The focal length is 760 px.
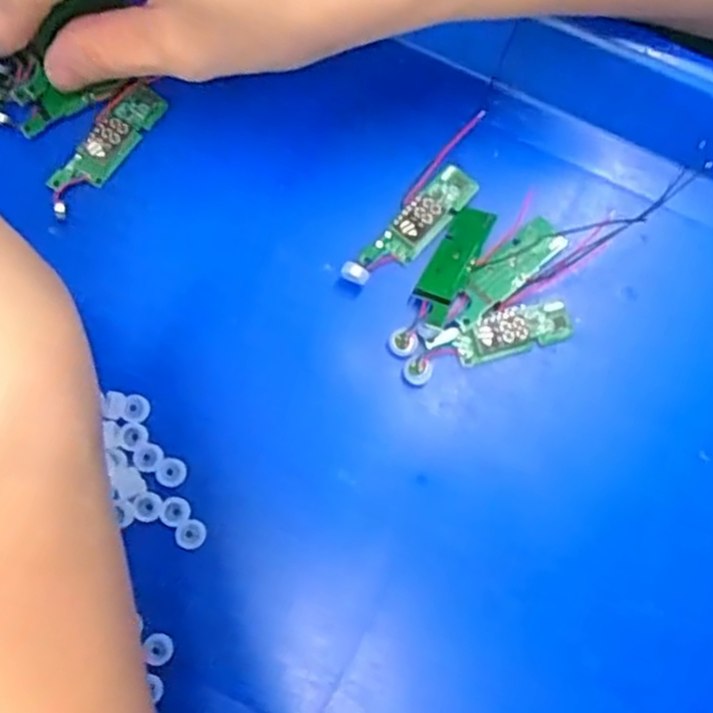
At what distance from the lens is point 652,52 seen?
218mm

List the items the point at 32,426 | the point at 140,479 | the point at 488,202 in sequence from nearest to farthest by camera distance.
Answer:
the point at 32,426, the point at 140,479, the point at 488,202

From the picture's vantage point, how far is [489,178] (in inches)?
9.20

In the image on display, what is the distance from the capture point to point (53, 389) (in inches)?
5.71

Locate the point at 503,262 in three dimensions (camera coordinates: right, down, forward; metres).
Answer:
(0.043, -0.027, 0.224)

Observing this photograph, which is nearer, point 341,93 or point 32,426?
point 32,426

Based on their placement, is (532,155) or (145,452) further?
(532,155)

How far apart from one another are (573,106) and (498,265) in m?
0.06

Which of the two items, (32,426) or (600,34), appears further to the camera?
(600,34)

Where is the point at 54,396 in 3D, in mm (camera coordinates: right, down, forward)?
(-57, 8, 145)

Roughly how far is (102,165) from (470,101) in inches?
4.51

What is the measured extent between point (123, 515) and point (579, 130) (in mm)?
177

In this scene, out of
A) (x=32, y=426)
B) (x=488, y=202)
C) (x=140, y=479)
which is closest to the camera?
(x=32, y=426)

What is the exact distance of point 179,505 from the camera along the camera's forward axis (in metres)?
0.21

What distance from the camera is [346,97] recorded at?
237mm

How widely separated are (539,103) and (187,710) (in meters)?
0.20

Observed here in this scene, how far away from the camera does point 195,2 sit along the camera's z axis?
0.18 meters

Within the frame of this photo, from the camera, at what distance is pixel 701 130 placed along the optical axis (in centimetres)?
22.7

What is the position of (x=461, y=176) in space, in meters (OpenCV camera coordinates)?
(0.032, -0.054, 0.231)

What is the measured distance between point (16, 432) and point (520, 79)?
0.590 feet

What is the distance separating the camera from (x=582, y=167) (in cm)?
23.9

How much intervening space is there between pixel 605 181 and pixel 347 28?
0.10 m

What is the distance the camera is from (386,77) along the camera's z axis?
0.24m
